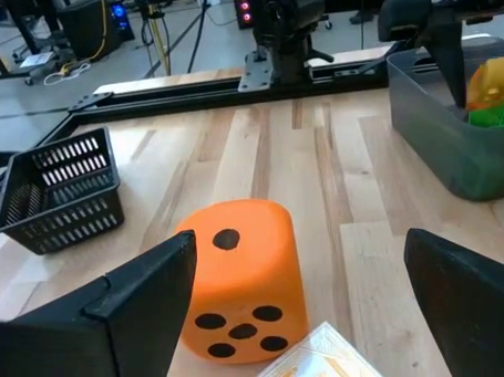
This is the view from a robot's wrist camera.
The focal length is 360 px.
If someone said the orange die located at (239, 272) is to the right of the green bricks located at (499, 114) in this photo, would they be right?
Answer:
no
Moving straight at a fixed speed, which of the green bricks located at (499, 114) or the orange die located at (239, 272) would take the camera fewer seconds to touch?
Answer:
the orange die
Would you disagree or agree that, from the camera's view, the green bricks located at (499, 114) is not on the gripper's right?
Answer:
disagree
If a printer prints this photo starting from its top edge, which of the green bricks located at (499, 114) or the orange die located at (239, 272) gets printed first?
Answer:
the green bricks
